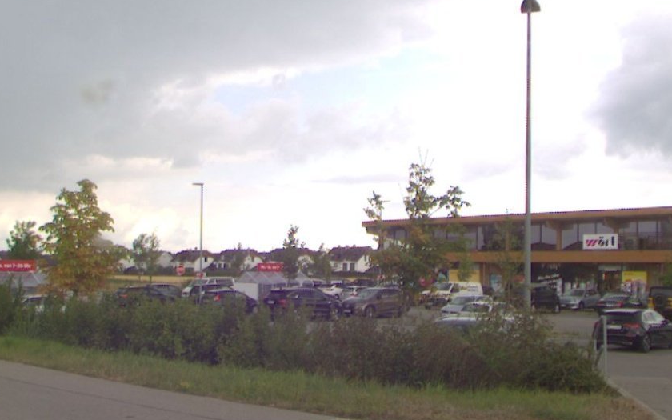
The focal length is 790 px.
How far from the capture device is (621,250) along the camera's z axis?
243 ft

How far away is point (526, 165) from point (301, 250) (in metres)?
30.0

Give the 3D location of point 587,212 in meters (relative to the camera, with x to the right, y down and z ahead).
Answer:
(23.35, 0.29, 75.22)

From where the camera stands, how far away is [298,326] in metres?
15.3

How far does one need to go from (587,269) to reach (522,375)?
228 feet

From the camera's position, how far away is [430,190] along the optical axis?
14.8 m

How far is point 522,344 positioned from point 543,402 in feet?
8.02

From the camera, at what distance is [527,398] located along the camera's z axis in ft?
29.3

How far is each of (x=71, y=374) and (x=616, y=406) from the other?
23.2 ft

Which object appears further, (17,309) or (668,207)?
(668,207)

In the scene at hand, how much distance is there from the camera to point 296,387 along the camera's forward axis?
925 cm

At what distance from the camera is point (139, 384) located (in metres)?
9.95

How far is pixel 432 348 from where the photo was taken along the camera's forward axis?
1239 centimetres

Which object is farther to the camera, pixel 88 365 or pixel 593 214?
pixel 593 214

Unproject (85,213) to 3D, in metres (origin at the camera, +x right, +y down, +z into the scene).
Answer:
(-7.80, 0.11, 23.93)

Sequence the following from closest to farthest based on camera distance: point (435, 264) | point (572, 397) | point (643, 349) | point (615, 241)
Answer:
point (572, 397)
point (435, 264)
point (643, 349)
point (615, 241)

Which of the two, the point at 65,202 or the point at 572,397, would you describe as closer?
the point at 572,397

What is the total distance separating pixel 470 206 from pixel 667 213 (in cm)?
6065

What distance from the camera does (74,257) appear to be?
75.6 ft

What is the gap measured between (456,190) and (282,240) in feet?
105

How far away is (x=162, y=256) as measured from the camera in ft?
185

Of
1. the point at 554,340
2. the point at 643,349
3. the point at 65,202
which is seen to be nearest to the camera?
the point at 554,340

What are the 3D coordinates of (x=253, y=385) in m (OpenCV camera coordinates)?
(-1.00, 2.03, 9.33)
